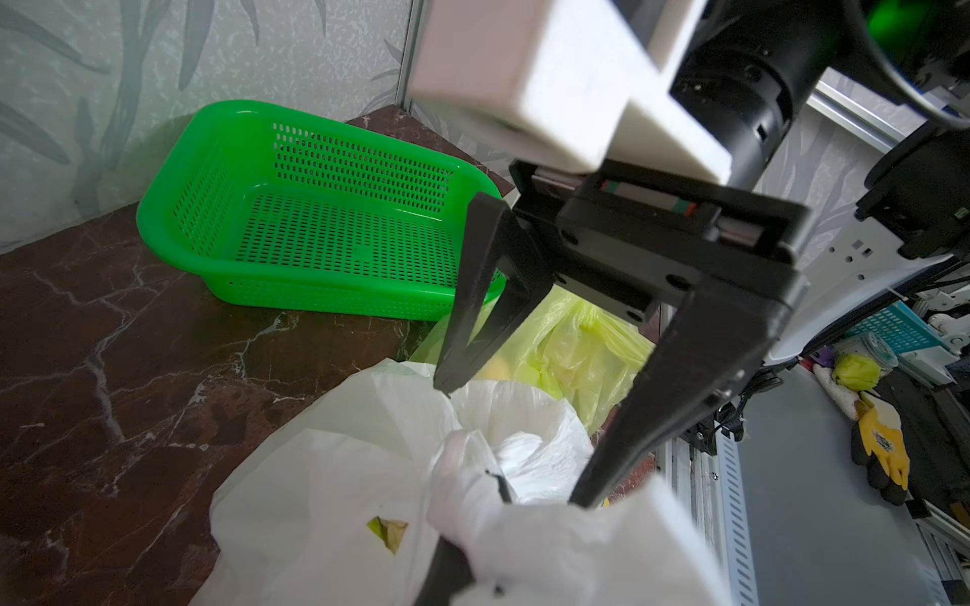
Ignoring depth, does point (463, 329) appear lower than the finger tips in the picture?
no
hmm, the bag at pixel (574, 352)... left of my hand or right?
right
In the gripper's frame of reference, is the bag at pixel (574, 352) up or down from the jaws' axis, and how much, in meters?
down by 0.136 metres
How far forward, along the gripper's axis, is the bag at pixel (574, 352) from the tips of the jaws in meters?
0.259 metres
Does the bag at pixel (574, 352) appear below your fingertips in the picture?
no
